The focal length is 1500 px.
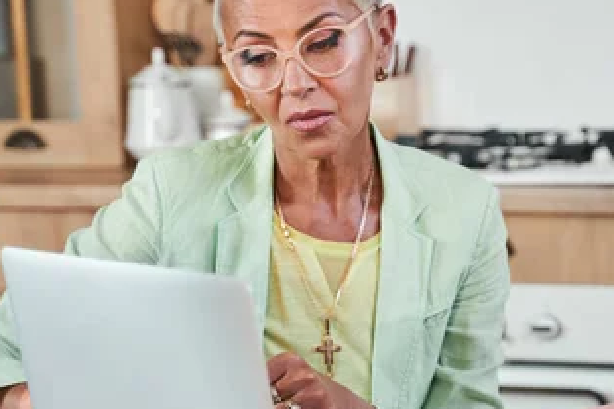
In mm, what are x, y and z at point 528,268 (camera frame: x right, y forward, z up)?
(405, 2725, -117)

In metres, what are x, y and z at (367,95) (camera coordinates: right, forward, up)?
(0.08, 1.91, 0.14)

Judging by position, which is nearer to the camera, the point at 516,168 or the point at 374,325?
the point at 374,325

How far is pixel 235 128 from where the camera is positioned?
3286mm

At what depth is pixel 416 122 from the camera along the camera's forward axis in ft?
11.1

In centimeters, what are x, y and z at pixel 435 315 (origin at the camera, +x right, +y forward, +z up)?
(17, 191, -14)

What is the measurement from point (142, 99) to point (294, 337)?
1.39 metres

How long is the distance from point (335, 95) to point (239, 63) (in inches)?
5.0

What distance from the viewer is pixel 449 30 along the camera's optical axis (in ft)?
11.0

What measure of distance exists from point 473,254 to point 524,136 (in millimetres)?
1217

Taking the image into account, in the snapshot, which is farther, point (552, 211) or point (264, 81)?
point (552, 211)

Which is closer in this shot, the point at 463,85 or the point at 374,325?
the point at 374,325

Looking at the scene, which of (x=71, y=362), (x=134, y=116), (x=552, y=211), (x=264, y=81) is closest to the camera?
(x=71, y=362)

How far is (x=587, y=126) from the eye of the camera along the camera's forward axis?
3183 mm

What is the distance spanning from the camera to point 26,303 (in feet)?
4.15

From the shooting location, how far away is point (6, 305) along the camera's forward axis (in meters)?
1.79

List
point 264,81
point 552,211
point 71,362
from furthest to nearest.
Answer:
point 552,211 > point 264,81 > point 71,362

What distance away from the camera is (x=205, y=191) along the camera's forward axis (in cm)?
193

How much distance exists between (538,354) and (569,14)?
86cm

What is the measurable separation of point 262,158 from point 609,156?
1139 mm

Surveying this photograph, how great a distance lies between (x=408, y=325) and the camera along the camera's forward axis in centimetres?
189

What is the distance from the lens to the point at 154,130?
3207 millimetres

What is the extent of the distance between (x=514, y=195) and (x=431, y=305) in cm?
83
